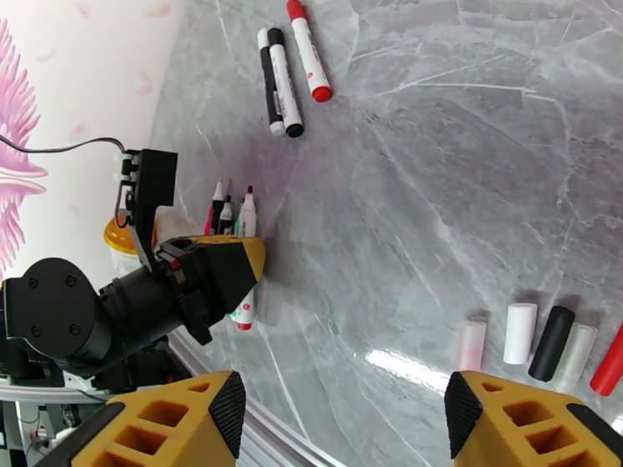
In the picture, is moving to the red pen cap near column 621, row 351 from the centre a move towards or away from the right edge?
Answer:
towards
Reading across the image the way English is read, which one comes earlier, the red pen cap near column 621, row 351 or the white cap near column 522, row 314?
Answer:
the white cap
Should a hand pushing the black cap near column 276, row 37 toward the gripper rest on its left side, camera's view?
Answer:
yes
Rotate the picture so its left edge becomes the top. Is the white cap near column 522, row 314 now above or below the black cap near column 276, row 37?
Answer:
below
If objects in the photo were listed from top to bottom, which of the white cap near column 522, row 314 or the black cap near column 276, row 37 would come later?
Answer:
the white cap
